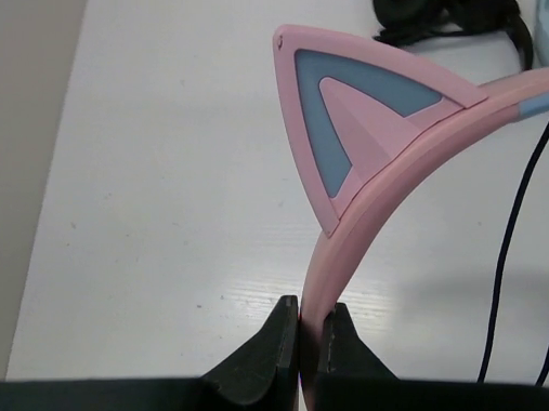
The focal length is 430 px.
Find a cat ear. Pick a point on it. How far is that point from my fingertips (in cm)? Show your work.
Where the fingertips would meet: at (315, 307), depth ~ 14.9 cm
Cat ear: at (357, 96), depth ~ 10.3 cm
Ahead = object depth - fingertip depth = 10.3 - 14.9 = -4.6 cm
Right of the fingertips ~ 1.2 cm
Down from the fingertips ~ -5.6 cm
Distance = sqrt(ahead**2 + right**2 + down**2) = sqrt((-4.6)**2 + 1.2**2 + (-5.6)**2) = 7.3 cm
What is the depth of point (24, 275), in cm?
46.4
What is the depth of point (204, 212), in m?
0.443
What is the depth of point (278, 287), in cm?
41.3
